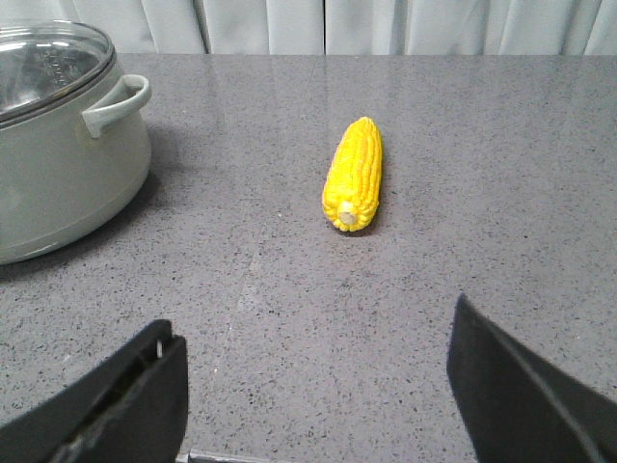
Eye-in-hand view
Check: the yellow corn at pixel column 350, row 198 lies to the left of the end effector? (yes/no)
No.
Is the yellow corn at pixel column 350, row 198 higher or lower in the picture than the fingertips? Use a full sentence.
The yellow corn at pixel column 350, row 198 is higher in the picture.
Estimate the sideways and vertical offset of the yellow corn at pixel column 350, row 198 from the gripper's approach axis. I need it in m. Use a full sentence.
The sideways and vertical offset from the gripper's axis to the yellow corn at pixel column 350, row 198 is 0.033 m to the right and 0.055 m down.
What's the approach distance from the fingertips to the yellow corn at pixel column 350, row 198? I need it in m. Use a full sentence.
The approach depth from the fingertips to the yellow corn at pixel column 350, row 198 is about 0.293 m.
